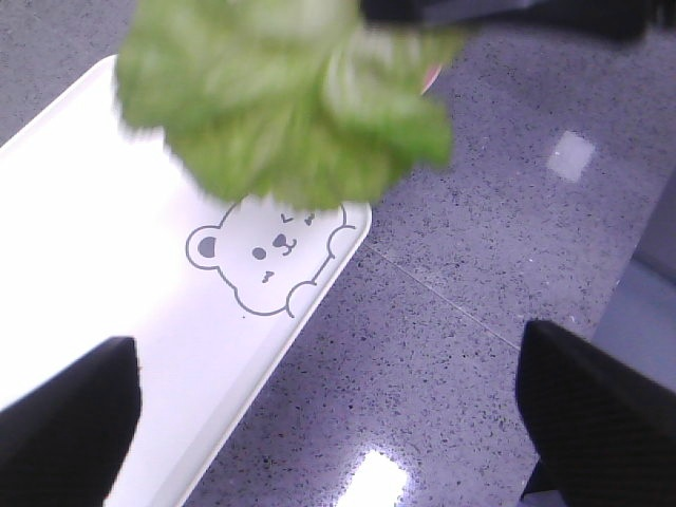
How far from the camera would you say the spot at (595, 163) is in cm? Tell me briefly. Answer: It's about 45.9 centimeters away.
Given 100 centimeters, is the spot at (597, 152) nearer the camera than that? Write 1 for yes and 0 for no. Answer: 1
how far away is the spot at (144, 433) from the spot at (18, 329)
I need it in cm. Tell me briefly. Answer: About 11.5 centimeters.
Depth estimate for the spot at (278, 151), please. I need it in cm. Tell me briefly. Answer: About 18.0 centimeters from the camera.
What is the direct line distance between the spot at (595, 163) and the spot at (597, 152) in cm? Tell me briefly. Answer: I'd say 1.2 centimeters.
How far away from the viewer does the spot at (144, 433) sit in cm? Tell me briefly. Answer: Looks like 34.1 centimeters.
